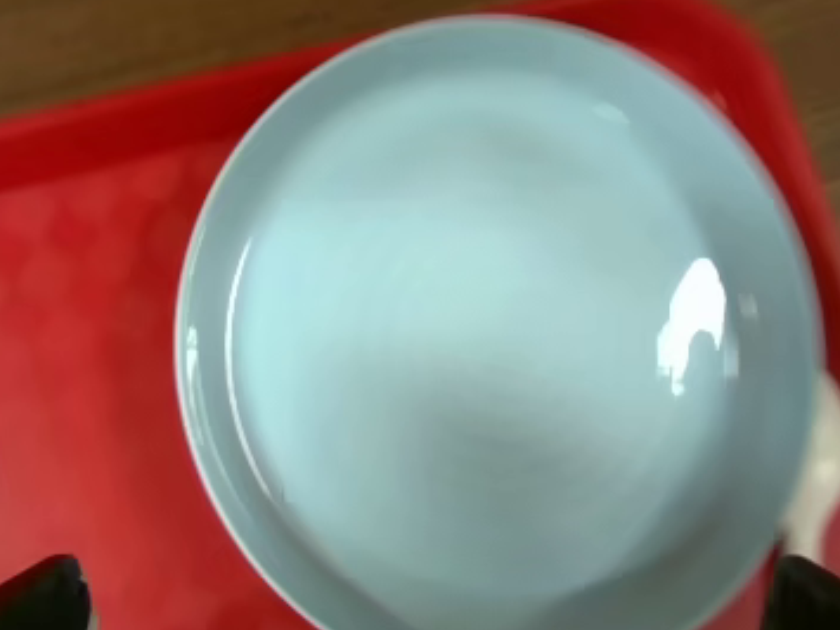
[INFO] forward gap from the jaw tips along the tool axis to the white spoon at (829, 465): 126 millimetres
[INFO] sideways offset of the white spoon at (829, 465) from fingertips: 125 millimetres right
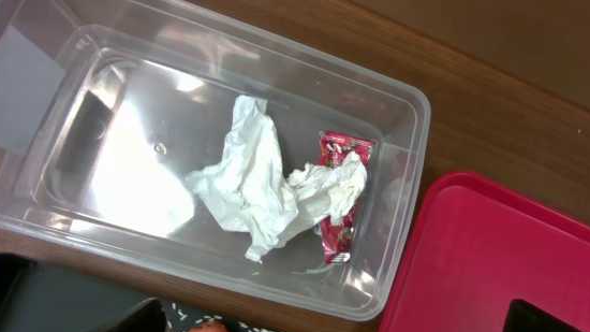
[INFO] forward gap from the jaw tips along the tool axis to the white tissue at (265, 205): 198 millimetres
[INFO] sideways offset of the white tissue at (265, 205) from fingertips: 63 millimetres left
